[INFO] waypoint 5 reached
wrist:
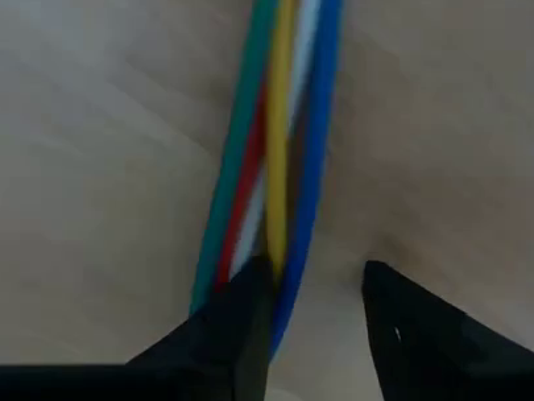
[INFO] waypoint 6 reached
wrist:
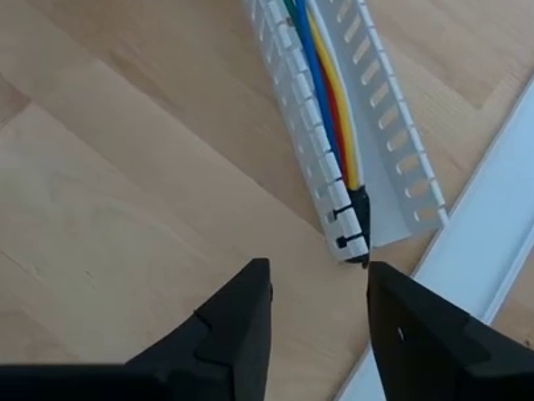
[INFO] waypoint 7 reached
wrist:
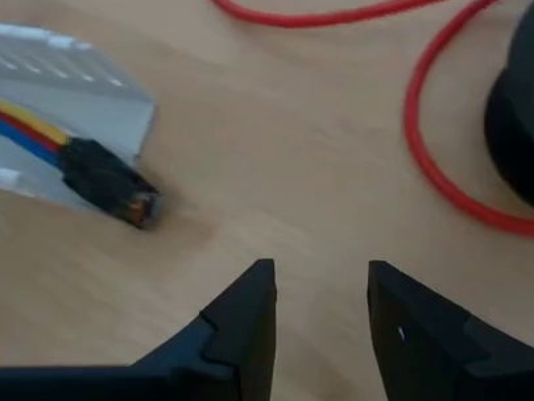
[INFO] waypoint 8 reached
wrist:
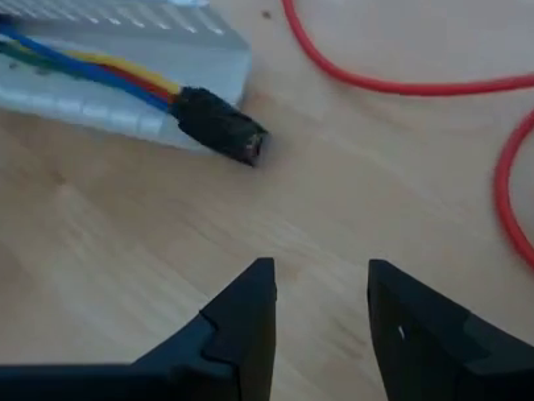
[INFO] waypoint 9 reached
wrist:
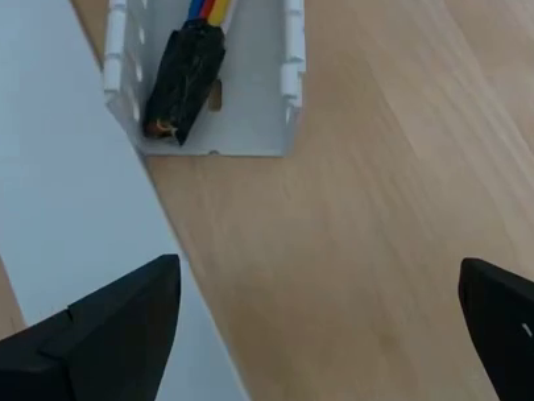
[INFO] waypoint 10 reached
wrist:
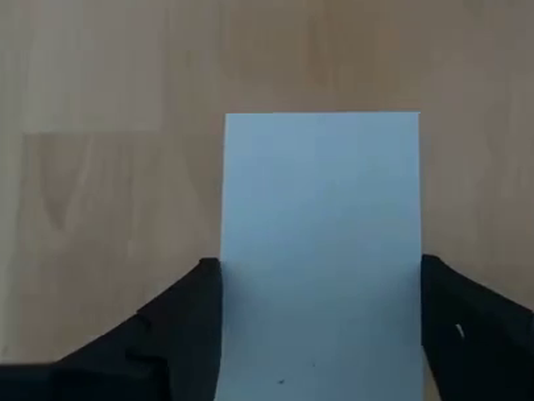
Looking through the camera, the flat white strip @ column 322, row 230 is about 0.118 meters away.
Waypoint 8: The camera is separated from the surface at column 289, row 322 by 0.157 meters.
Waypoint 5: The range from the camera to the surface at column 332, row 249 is 0.111 meters.
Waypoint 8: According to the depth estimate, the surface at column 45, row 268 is 0.197 meters from the camera.
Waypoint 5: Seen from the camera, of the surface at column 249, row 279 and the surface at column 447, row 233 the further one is the surface at column 447, row 233.
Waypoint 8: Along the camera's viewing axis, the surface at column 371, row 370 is 0.144 meters out.
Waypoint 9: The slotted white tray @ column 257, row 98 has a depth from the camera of 0.176 meters.
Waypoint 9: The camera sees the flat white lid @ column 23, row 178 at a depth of 0.161 meters.
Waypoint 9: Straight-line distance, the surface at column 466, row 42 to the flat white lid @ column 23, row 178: 0.197 meters.
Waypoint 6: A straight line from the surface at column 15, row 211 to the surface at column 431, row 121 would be 0.249 meters long.
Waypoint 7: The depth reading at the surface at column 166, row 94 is 0.178 meters.
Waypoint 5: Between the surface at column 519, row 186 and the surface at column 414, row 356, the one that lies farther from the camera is the surface at column 519, row 186.
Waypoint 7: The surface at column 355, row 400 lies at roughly 0.130 meters from the camera.
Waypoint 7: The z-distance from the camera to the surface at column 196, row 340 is 0.065 meters.
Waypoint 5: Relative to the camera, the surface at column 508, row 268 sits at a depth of 0.112 meters.
